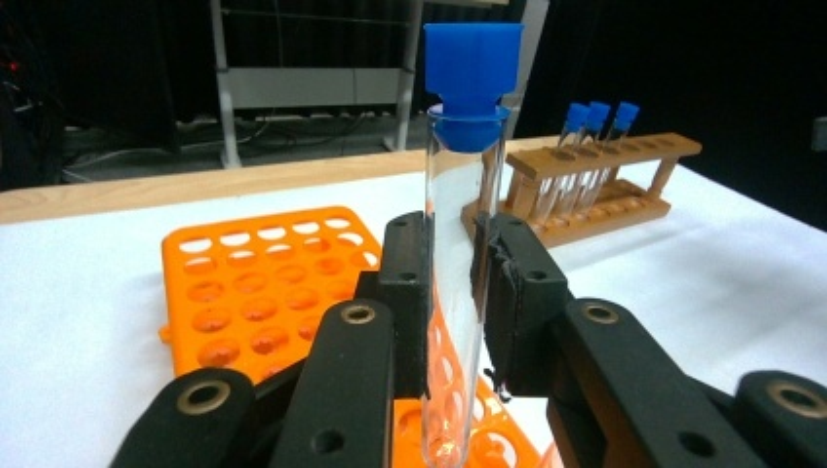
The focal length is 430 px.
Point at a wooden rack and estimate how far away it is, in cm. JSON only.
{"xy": [627, 205], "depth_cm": 45.2}
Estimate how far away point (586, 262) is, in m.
0.379
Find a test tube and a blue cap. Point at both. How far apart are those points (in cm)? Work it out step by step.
Test tube: pixel (467, 121), depth: about 6.5 cm
Blue cap: pixel (472, 49), depth: about 6.2 cm
Offset across the image: about 1.0 cm
Depth offset = 6.5 - 6.2 = 0.3 cm
Distance = sqrt(offset across the image^2 + depth offset^2) = sqrt(1.0^2 + 0.3^2) = 1.0 cm
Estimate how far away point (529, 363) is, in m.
0.068
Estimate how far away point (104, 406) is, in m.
0.214
